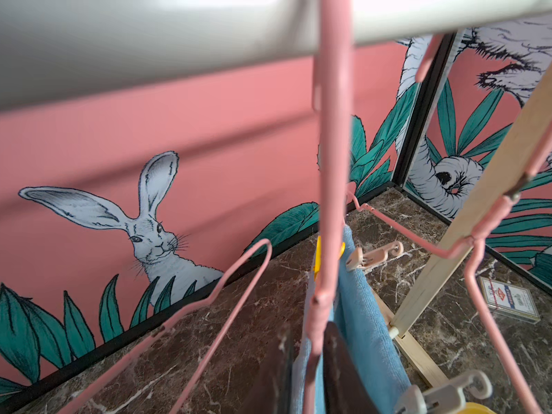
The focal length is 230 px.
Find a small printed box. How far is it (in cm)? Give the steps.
Position in the image: (510, 302)
Edges: (505, 315), (513, 285)
Span in pixels = sqrt((513 - 505)^2 + (315 - 285)^2) = 31 px
Physical span: about 6.2 cm
Depth = focal length * physical span / span in pixels = 230 * 6.2 / 31 = 46.0 cm
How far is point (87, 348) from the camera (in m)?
0.414
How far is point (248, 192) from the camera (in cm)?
45.2
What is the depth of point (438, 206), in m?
0.692
